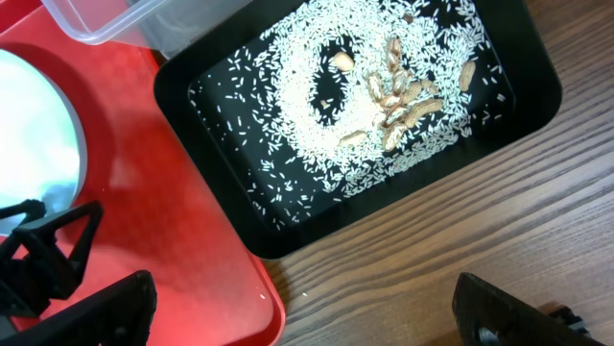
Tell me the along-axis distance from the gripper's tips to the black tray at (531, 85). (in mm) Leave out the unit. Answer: 173
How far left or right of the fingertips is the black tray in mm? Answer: right: 174
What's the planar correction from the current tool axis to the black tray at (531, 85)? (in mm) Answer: right: 174, then up: 34
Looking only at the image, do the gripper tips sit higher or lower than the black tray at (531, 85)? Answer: lower
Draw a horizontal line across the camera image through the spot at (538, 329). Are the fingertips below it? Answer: no
